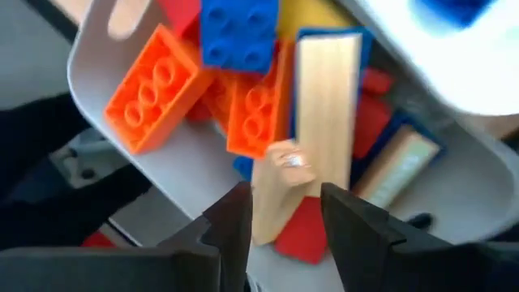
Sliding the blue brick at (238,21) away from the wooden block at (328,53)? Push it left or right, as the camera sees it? left
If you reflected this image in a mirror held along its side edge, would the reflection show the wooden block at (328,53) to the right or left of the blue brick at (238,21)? left
